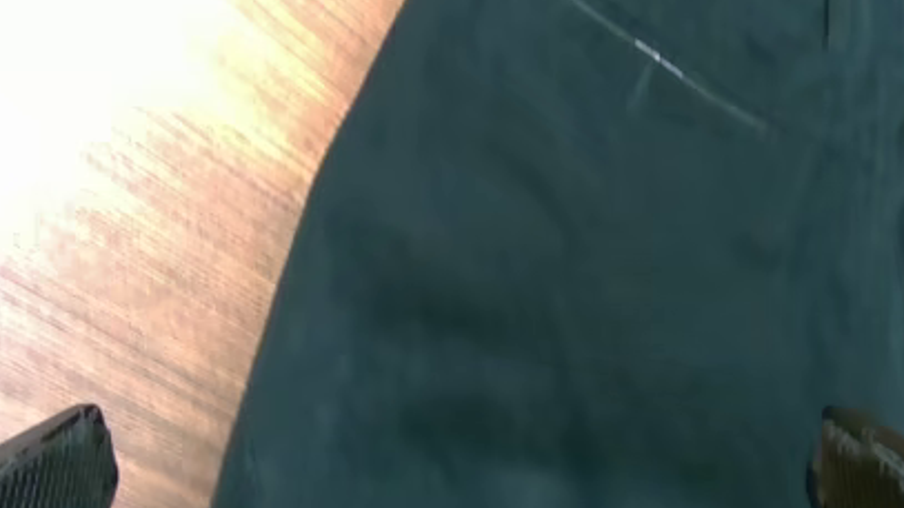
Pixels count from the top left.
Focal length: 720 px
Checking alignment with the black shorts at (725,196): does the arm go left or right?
I'd say right.

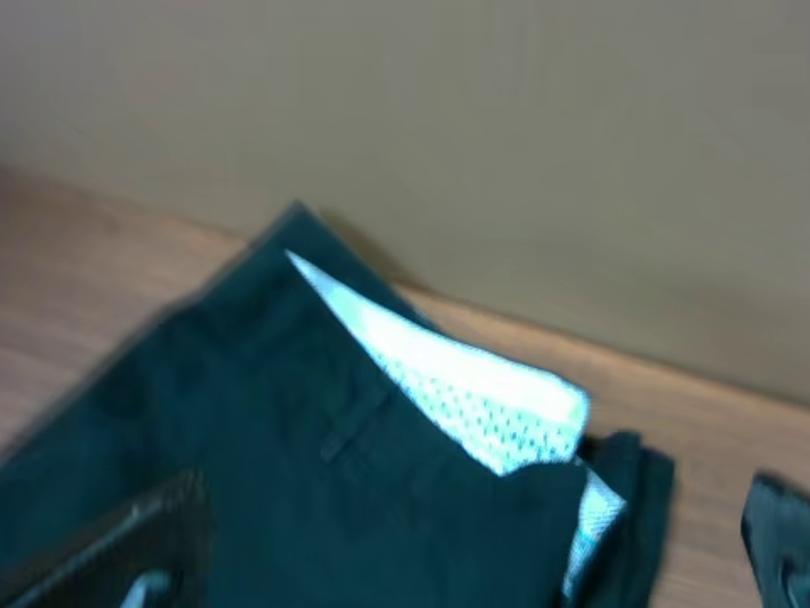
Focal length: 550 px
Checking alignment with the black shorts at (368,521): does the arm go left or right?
I'd say left.

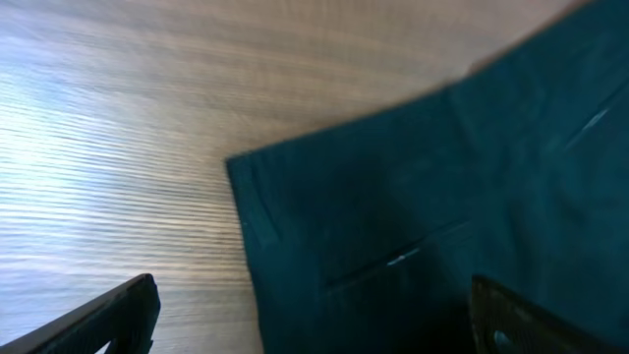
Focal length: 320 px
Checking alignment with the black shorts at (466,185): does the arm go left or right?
I'd say right.

